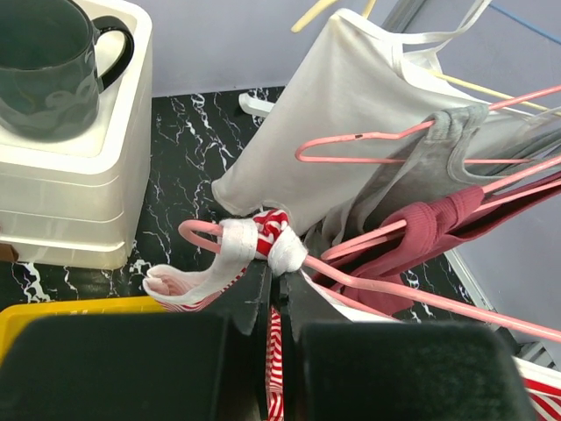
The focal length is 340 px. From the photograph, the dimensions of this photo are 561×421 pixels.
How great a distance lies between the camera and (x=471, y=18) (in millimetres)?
270

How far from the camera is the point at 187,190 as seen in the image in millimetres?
591

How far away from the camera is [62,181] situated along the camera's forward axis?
0.297 m

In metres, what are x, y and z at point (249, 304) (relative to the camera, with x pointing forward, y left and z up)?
(0.086, 0.008, -0.023)

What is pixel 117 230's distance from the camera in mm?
404

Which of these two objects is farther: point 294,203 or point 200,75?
point 200,75

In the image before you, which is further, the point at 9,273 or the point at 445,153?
the point at 9,273

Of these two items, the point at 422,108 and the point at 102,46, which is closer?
the point at 102,46

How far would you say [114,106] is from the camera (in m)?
0.321

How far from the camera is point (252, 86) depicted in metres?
0.760

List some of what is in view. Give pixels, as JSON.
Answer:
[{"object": "pink hanger", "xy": [194, 227]}]

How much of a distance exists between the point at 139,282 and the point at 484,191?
45.5 centimetres

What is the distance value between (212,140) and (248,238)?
55.8cm

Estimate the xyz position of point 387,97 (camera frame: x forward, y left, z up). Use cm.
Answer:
(35.1, -11.0, 12.0)

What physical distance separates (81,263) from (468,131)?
486 mm

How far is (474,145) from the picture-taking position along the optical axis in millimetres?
381

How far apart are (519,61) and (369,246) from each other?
23.54 inches

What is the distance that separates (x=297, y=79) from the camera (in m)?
0.347
